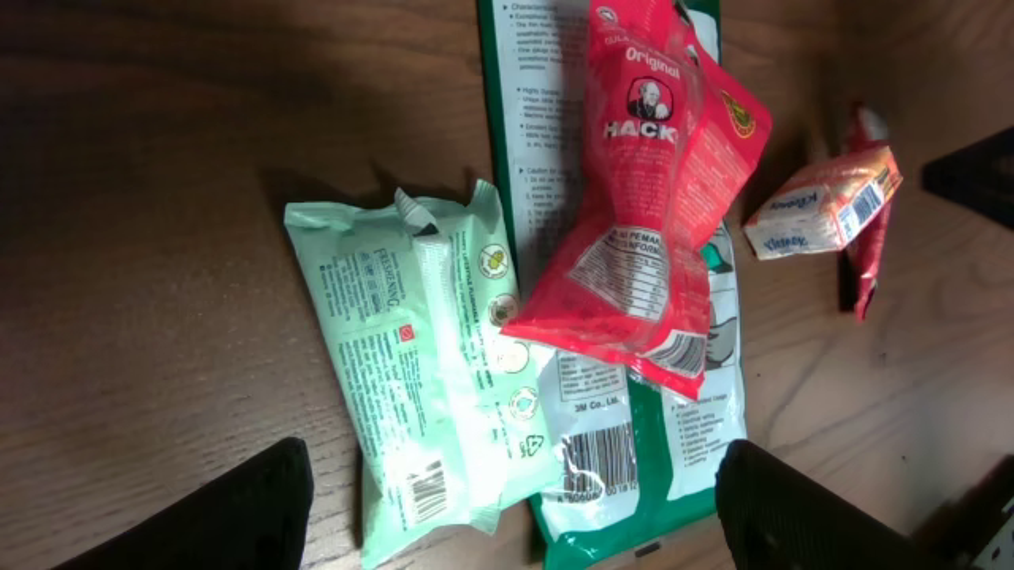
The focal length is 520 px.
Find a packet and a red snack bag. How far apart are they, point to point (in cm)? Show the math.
Packet: at (406, 263), depth ≈ 17.5 cm
Red snack bag: at (677, 125), depth ≈ 18.7 cm
Difference in the image plane ≈ 10.9 cm
Depth difference = 18.7 − 17.5 = 1.2 cm
Straight-line distance = √(difference in the image plane² + depth difference²) = √(10.9² + 1.2²) = 11.0 cm
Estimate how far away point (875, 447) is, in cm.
37.1
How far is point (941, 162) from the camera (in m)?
0.29
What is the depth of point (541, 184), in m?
0.22
